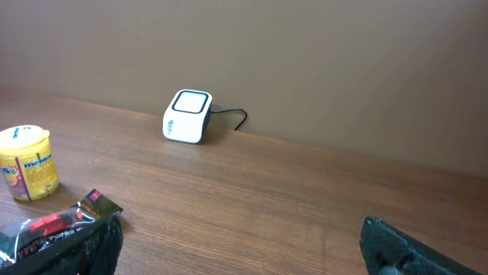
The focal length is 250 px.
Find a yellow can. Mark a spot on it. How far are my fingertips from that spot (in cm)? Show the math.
Where the fingertips would meet: at (241, 227), depth: about 9.5 cm
Yellow can: at (27, 166), depth: about 32.0 cm
Forward = object depth - fingertip depth = 32.0 - 9.5 = 22.5 cm
Right of the fingertips: about -27.9 cm
Down from the fingertips: about 0.5 cm
Total distance = sqrt(forward^2 + right^2 + down^2) = sqrt(22.5^2 + (-27.9)^2 + 0.5^2) = 35.8 cm
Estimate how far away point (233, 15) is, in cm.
55.6
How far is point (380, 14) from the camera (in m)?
0.50
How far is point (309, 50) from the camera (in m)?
0.55
